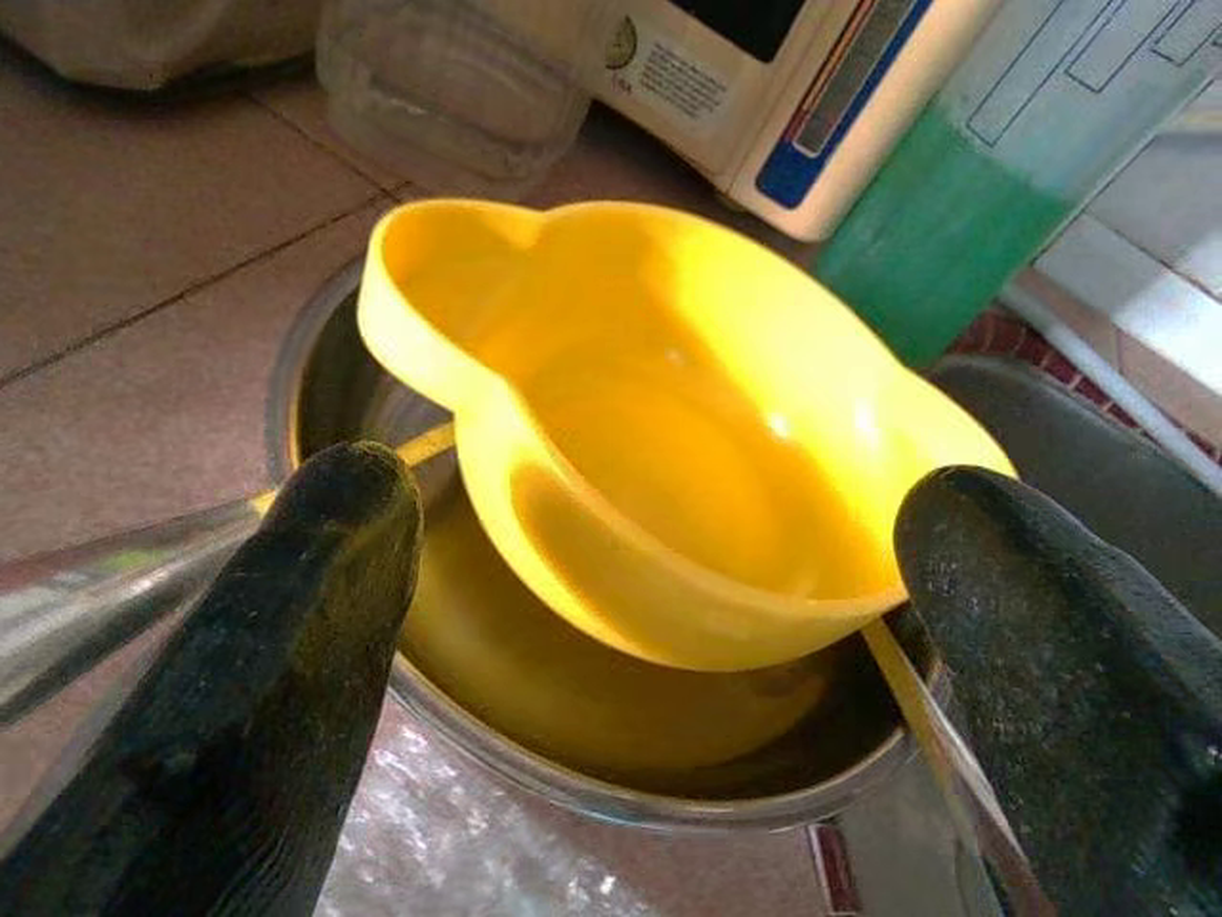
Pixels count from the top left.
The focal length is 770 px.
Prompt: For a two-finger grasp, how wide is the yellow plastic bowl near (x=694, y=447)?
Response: Approximately 11.6cm

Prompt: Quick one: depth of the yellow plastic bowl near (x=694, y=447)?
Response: Approximately 20.4cm

